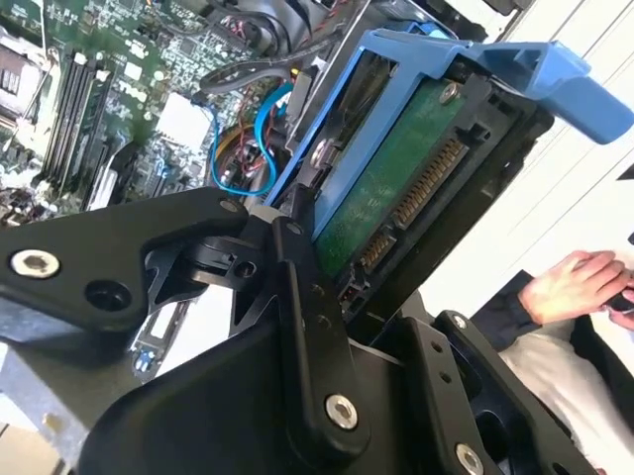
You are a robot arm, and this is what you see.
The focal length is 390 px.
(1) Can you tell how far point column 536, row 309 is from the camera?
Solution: About 64.9 centimetres.
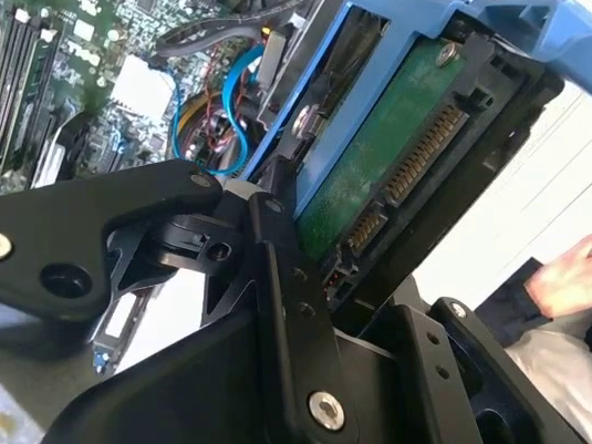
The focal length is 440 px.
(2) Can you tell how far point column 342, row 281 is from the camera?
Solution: About 10.9 centimetres.
